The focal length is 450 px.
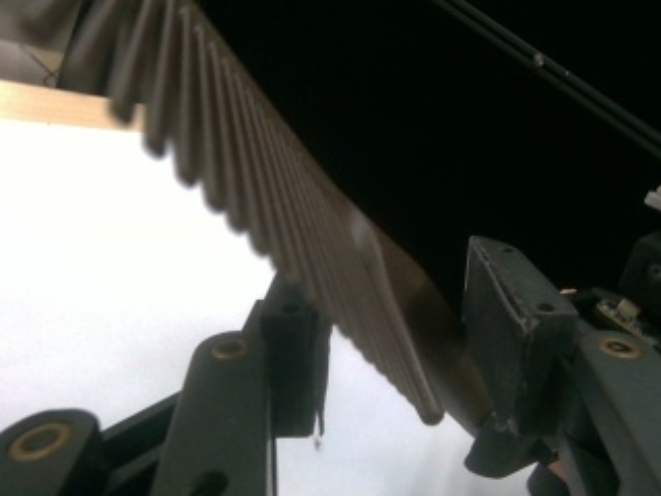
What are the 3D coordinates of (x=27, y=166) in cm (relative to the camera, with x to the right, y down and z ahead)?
(-21.0, -5.7, 32.2)

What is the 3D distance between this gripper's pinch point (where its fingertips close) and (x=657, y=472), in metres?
0.07

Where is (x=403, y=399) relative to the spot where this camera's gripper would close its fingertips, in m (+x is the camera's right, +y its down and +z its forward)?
(0.042, 0.111, 0.236)

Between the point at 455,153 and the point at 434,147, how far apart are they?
0.168 feet

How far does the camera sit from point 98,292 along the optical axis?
268 millimetres

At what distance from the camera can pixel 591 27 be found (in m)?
0.82

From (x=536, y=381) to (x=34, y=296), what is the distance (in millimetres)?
257

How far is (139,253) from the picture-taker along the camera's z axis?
1.035 ft

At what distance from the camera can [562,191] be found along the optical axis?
87.3cm

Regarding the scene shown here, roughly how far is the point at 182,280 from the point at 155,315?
42 mm

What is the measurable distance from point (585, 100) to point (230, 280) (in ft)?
2.63

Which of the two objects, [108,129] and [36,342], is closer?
[36,342]

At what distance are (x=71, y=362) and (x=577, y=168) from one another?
0.91m

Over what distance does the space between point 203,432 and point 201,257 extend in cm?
31.0

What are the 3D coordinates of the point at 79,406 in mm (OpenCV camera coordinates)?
(-115, 73, 211)

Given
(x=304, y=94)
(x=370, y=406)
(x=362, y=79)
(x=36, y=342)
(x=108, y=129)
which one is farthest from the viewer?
(x=304, y=94)

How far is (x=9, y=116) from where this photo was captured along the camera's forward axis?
39.2 cm

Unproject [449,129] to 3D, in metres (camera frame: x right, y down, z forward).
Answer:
(0.266, -0.265, 0.987)

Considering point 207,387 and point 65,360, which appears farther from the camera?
point 65,360

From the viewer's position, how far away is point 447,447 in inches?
13.10

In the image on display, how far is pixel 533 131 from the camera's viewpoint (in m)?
0.89

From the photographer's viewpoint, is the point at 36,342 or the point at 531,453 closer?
the point at 531,453

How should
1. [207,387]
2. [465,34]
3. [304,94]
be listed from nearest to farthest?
[207,387] < [465,34] < [304,94]

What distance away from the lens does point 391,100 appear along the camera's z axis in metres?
1.05

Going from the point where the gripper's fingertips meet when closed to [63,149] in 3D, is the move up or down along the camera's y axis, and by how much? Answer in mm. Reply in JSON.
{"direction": "up", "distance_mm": 84}

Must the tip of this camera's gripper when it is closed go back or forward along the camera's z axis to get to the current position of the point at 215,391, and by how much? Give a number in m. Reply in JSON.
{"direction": "back", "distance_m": 0.054}

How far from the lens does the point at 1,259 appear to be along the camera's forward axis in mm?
251
